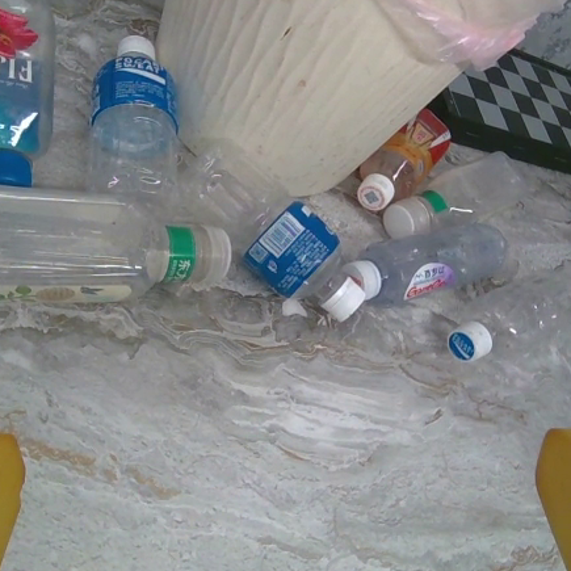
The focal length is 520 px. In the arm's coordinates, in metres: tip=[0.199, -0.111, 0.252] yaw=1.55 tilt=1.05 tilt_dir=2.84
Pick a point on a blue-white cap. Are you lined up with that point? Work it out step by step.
Blue-white cap: pixel (473, 340)
Spot straight below the gripper: (86, 536)
Error right in the image ~ 0.271 m
Error up in the image ~ 0.148 m
Image right, in the arm's axes = (cos(yaw), sin(yaw)) = (cos(1.55), sin(1.55)) = (0.021, 1.000)
Image up, in the arm's axes = (-sin(yaw), cos(yaw)) = (-1.000, 0.021)
Move = error right * image right + error up * image up = 0.271 * (0.021, 1.000) + 0.148 * (-1.000, 0.021) = (-0.142, 0.274) m
Goal = tip + move = (0.199, -0.111) + (-0.142, 0.274) = (0.057, 0.163) m
Distance to move = sqrt((-0.142)**2 + 0.274**2) = 0.309 m
Lined up (within 0.02 m)? 0.309 >= 0.02, so no
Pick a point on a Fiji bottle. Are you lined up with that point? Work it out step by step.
Fiji bottle: pixel (5, 83)
Spot straight below the gripper: (86, 536)
Error right in the image ~ -0.104 m
Error up in the image ~ 0.249 m
Image right, in the arm's axes = (cos(yaw), sin(yaw)) = (cos(1.55), sin(1.55)) = (0.021, 1.000)
Image up, in the arm's axes = (-sin(yaw), cos(yaw)) = (-1.000, 0.021)
Move = error right * image right + error up * image up = -0.104 * (0.021, 1.000) + 0.249 * (-1.000, 0.021) = (-0.251, -0.099) m
Goal = tip + move = (0.199, -0.111) + (-0.251, -0.099) = (-0.052, -0.210) m
Distance to move = sqrt((-0.251)**2 + (-0.099)**2) = 0.270 m
Lined up (within 0.02 m)? 0.270 >= 0.02, so no
